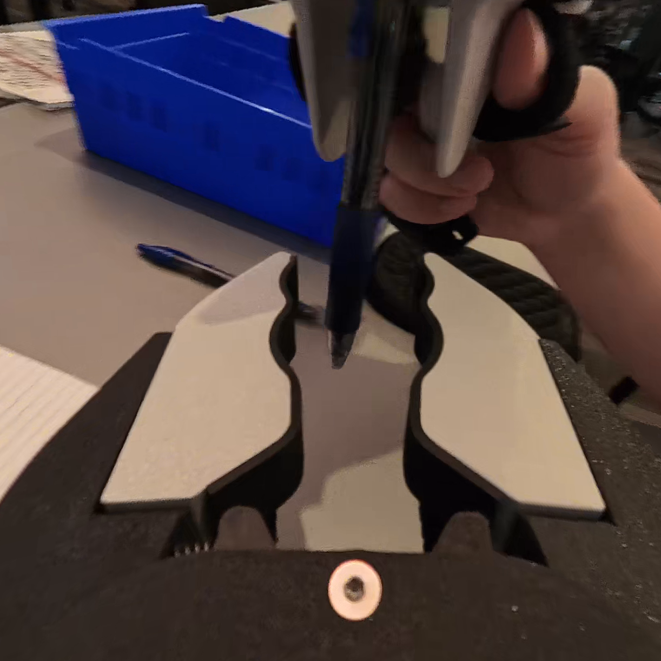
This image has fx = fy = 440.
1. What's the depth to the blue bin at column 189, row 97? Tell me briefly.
Roughly 31.4 centimetres.
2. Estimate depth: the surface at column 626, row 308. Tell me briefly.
Approximately 22.0 centimetres.
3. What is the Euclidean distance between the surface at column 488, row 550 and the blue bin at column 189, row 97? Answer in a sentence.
It comes to 34.9 centimetres.
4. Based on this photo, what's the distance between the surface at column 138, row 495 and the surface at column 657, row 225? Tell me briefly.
Looks like 23.8 centimetres.
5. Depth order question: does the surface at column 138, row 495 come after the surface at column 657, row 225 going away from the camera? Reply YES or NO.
NO
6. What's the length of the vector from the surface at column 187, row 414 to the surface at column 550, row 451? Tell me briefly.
Best guess: 6.0 centimetres.
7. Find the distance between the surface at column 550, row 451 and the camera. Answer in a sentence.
I'd say 7.0 centimetres.
